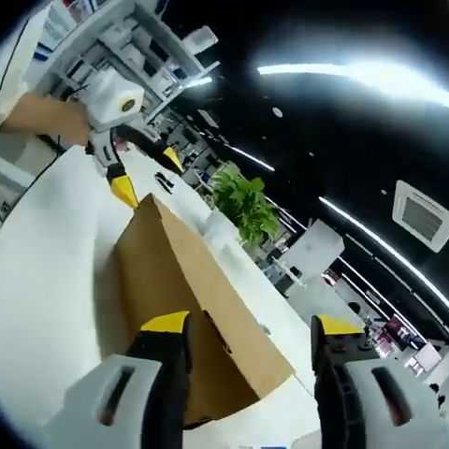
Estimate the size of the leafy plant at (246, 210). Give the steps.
True span ≈ 32.8 cm
Endpoints: (228, 173), (262, 240)
Apparent span = √((262 − 228)² + (240 − 173)²) = 75 px
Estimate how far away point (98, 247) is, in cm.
23.5
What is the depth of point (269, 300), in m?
0.804
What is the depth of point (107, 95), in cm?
15.7
